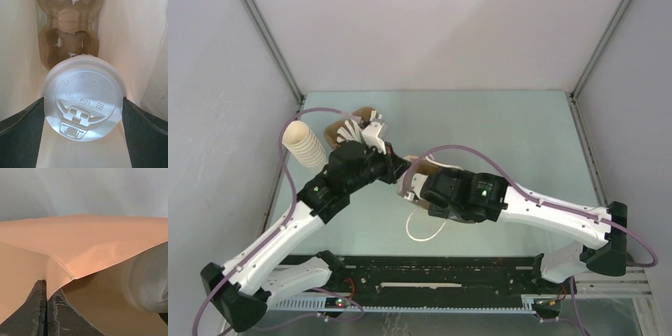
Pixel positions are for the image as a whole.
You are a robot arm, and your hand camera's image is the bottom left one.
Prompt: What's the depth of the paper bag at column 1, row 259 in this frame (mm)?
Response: 178mm

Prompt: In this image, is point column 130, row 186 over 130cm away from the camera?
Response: No

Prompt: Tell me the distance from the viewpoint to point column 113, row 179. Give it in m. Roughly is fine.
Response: 0.59m

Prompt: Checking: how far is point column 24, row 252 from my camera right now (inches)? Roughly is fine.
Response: 6in

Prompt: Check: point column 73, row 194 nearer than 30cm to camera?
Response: No

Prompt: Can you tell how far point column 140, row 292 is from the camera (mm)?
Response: 255mm

